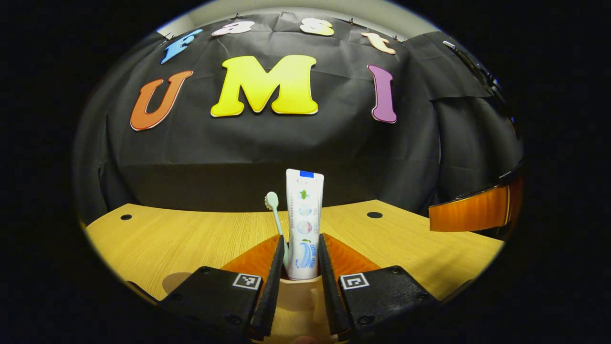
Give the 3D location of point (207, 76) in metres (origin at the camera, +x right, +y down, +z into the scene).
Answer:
(-0.342, -0.405, 0.344)

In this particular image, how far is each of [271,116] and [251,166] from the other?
183 mm

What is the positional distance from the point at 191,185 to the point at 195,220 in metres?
0.130

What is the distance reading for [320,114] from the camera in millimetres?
454

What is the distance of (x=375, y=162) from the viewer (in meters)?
0.532

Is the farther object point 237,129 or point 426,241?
point 237,129

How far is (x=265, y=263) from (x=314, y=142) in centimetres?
42.8

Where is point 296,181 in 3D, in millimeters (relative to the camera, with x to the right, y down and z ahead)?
(-6, 4, 126)

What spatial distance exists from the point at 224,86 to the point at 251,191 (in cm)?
40.7

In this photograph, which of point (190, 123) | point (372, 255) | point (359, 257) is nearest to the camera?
point (359, 257)

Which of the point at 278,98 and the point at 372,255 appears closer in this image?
the point at 372,255

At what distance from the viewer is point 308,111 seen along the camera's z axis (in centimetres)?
44.0

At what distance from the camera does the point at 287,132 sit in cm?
44.0

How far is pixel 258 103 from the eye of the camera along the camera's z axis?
1.324 feet

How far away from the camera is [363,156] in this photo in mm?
518

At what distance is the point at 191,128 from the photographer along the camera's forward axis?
35.3 centimetres

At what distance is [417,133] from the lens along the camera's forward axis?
20.81 inches
